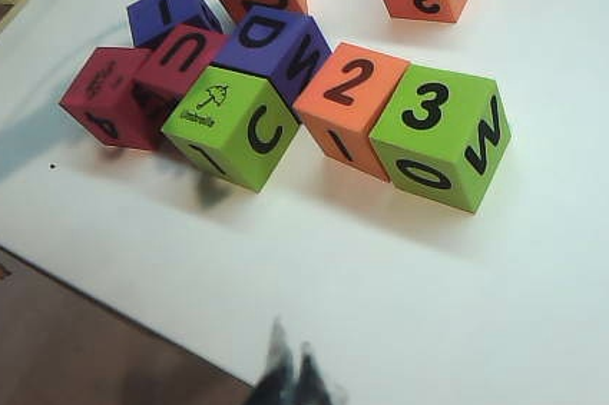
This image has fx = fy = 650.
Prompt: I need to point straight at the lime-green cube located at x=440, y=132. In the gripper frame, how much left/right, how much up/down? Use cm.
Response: You'd move 4.6cm to the right and 9.0cm down.

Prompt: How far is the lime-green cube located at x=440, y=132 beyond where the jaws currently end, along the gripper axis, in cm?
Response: Roughly 20.1cm.

